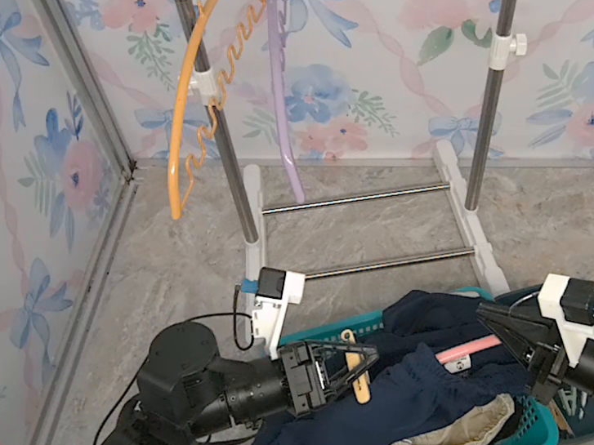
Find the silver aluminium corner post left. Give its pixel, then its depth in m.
(60, 6), 0.978 m
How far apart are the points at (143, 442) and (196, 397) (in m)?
0.066
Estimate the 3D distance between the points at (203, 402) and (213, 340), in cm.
5.9
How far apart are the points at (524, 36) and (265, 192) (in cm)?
58.1
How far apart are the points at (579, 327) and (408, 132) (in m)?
0.747
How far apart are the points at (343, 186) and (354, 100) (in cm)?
16.7
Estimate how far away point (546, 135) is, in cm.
123.1
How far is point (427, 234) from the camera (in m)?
1.125
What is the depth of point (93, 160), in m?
1.168
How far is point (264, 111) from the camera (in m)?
1.178
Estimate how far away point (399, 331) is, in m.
0.843
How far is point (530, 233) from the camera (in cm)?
113.0
